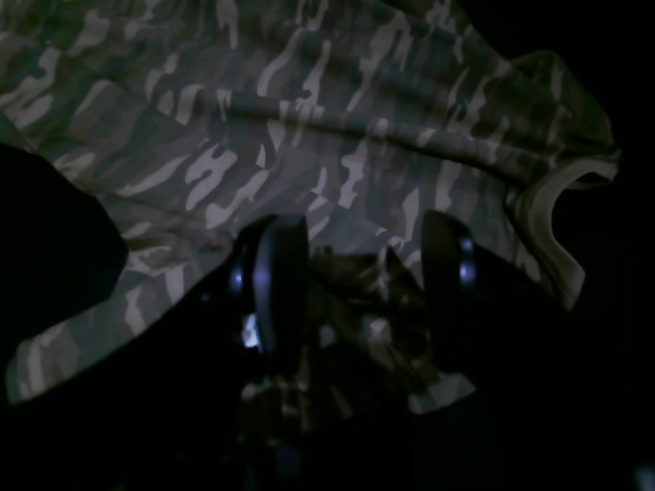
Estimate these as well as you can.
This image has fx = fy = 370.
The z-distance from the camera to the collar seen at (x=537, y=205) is 29.7 centimeters.
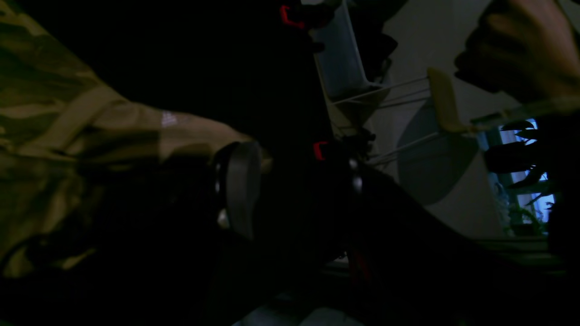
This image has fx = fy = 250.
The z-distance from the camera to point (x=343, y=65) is 153.9 centimeters.
